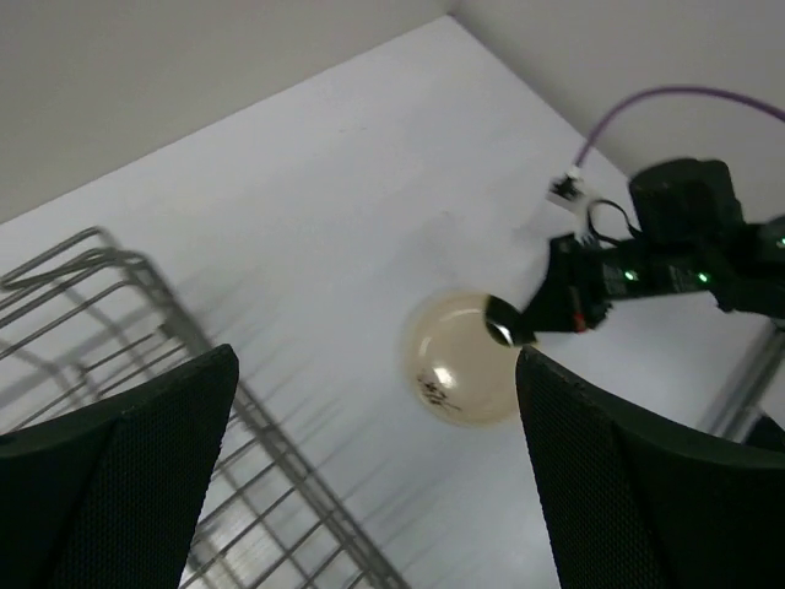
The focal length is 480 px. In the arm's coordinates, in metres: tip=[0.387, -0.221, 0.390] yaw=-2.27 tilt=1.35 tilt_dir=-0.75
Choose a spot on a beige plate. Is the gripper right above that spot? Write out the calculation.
Beige plate: pixel (459, 371)
Going straight down, the gripper lands at: (310, 478)
Offset right in the picture ≈ 0.159 m
Offset up in the picture ≈ 0.120 m
Picture right, in the arm's axes = (cos(yaw), sin(yaw)) = (cos(-2.27), sin(-2.27)) = (-0.644, -0.765)
Picture up, in the arm's axes = (-sin(yaw), cos(yaw)) = (0.765, -0.644)
Move = offset right × picture right + offset up × picture up = 0.159 × (-0.644, -0.765) + 0.120 × (0.765, -0.644) = (-0.011, -0.199) m
Target = tip + move = (0.387, -0.221) + (-0.011, -0.199) = (0.376, -0.420) m
Distance to move = √((-0.011)² + (-0.199)²) = 0.199 m
Lined up (within 0.02 m)? 0.199 ≥ 0.02, so no
